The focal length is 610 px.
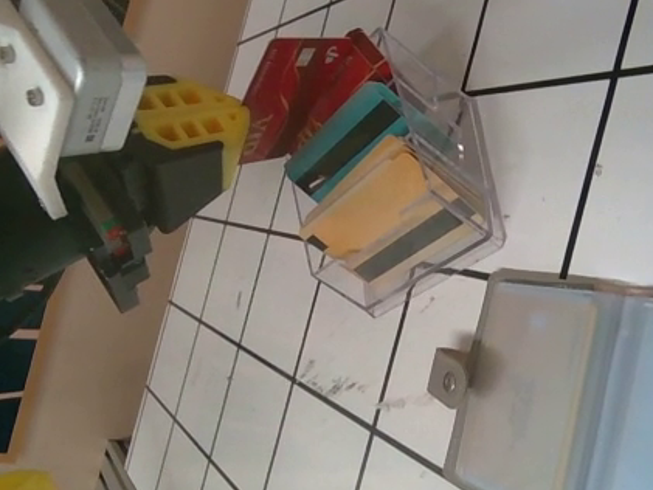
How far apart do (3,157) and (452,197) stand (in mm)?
199

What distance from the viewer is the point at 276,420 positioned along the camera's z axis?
1.442ft

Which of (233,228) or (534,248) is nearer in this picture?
(534,248)

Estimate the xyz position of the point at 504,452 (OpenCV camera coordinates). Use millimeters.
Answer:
(77, 89, 258)

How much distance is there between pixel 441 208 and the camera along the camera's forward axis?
0.996 ft

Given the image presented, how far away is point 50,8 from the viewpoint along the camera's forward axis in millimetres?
198

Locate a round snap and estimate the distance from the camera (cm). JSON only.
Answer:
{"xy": [449, 380], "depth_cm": 27.8}

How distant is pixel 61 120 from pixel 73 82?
13 mm

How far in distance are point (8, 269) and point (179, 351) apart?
39.7 cm

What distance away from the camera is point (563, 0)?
1.005ft

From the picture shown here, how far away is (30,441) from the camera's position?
711 millimetres

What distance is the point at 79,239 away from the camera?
260 millimetres

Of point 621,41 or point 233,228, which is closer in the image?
point 621,41

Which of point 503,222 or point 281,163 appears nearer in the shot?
point 503,222

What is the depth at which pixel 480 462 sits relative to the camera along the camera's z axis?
26.8 cm

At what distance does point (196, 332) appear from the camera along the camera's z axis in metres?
0.606

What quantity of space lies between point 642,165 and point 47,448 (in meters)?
0.716

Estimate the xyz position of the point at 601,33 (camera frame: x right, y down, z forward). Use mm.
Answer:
(127, -98, 282)
